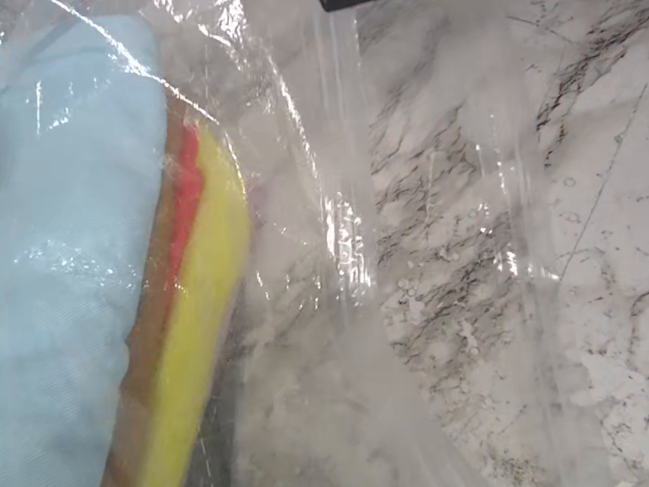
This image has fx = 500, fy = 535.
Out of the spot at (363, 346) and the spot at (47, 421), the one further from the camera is the spot at (363, 346).
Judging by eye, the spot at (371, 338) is 12.0 inches from the camera.
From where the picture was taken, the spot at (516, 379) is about 11.2 inches away.
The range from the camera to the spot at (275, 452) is 11.2 inches.
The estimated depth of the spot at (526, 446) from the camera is 10.6 inches.
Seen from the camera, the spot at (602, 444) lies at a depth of 10.5 inches.
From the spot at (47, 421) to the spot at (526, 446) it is 8.9 inches.
